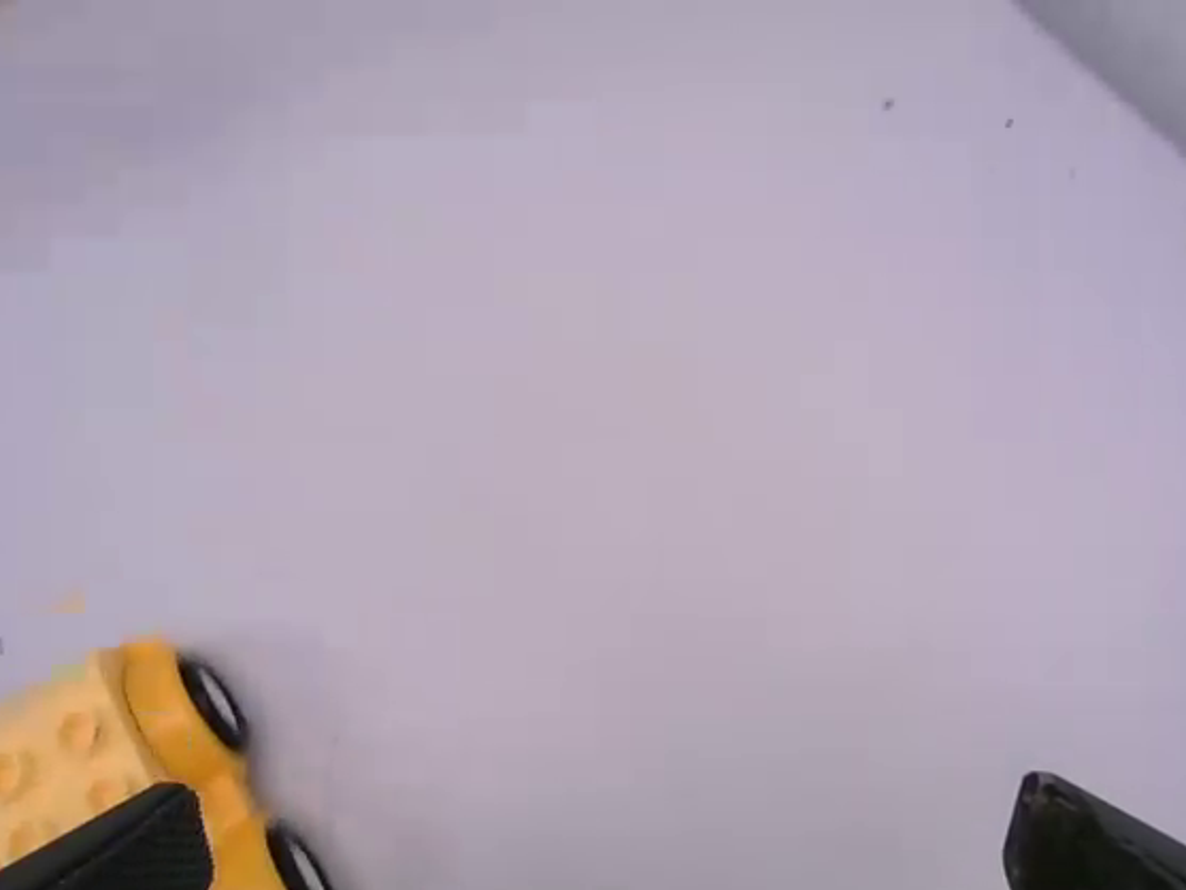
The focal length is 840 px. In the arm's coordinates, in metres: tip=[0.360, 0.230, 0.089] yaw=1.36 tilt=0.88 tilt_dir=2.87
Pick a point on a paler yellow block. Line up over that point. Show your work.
Paler yellow block: at (135, 718)
Where the gripper would land: (571, 867)
Gap right in the image: about -0.098 m
Gap up in the image: about 0.029 m
Image right, in the arm's axes = (cos(yaw), sin(yaw)) = (cos(1.36), sin(1.36)) = (0.209, 0.978)
Image up, in the arm's axes = (-sin(yaw), cos(yaw)) = (-0.978, 0.209)
Move = gap right * image right + gap up * image up = -0.098 * (0.209, 0.978) + 0.029 * (-0.978, 0.209) = (-0.049, -0.090) m
Target = tip + move = (0.360, 0.230) + (-0.049, -0.090) = (0.311, 0.140) m
Length of the move = sqrt((-0.049)^2 + (-0.090)^2) = 0.102 m
Lined up before the move (within 0.02 m)? 0.102 >= 0.02, so no
